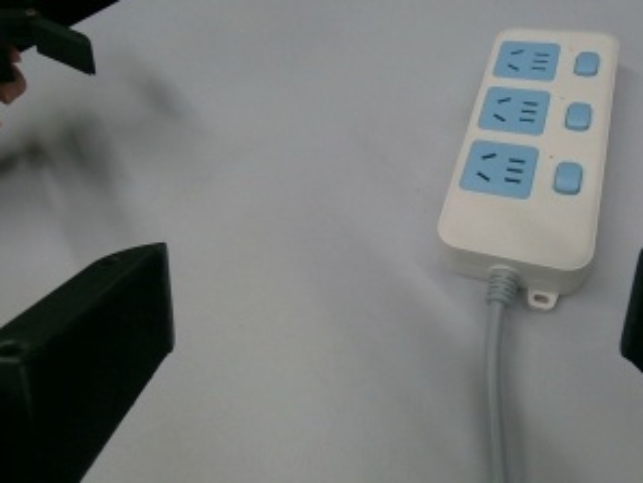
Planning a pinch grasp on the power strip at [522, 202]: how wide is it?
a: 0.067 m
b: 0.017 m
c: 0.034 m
a
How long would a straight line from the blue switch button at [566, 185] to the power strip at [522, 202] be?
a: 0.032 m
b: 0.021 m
b
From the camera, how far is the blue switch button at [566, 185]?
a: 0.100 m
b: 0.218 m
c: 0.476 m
b
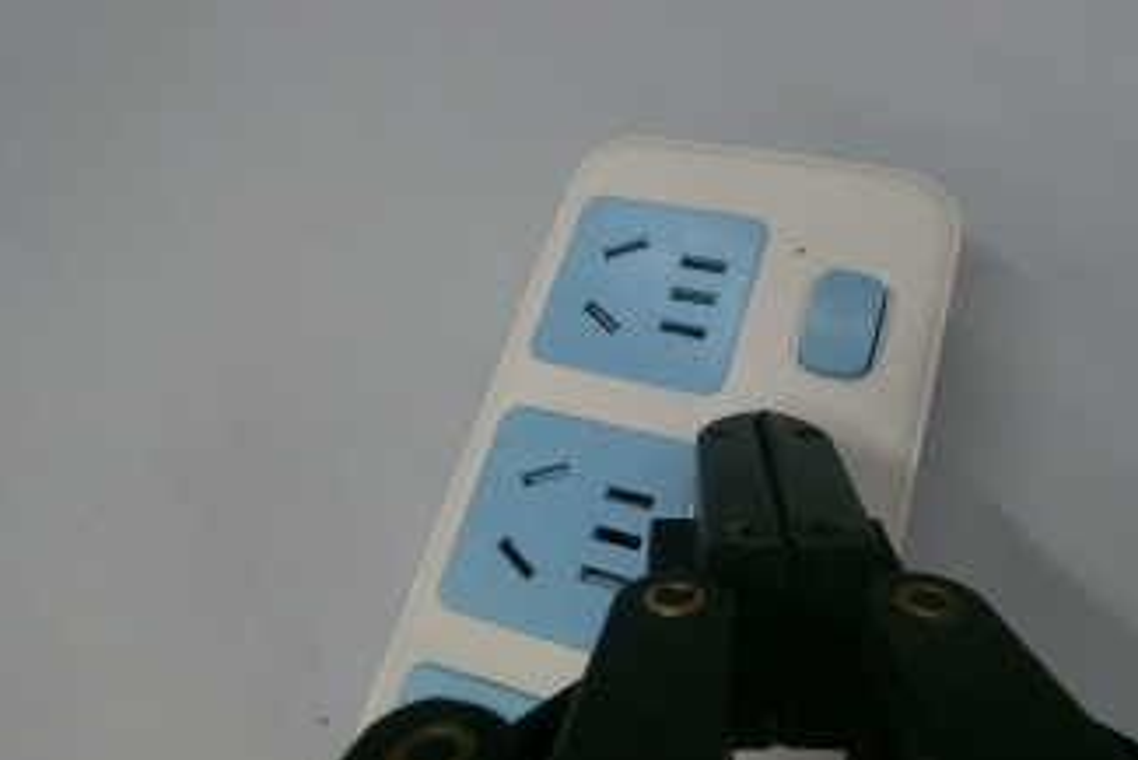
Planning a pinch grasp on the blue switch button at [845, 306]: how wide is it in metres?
0.011 m
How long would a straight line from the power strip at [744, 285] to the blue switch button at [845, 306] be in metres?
0.017 m
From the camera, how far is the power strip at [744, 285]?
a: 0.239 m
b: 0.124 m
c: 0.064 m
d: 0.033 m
b
